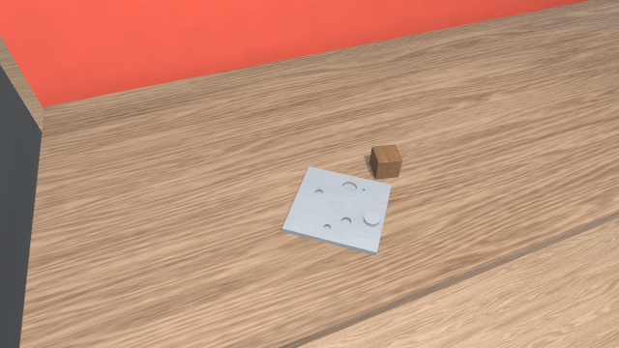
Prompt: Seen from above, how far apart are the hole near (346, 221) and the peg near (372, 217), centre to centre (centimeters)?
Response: 4.1

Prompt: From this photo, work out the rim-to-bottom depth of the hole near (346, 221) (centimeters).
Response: 0.6

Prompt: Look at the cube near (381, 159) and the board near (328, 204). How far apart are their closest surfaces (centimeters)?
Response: 1.1

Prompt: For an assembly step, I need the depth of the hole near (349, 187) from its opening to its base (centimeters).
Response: 0.5

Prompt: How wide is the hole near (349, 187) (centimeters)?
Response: 2.6

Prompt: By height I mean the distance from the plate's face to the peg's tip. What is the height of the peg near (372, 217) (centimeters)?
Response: 0.7

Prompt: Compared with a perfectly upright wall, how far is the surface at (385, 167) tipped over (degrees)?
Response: 0

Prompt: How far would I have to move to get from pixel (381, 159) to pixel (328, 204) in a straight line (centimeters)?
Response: 12.3

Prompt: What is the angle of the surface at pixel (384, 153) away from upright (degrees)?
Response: 90

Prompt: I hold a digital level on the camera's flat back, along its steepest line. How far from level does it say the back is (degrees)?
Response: 44

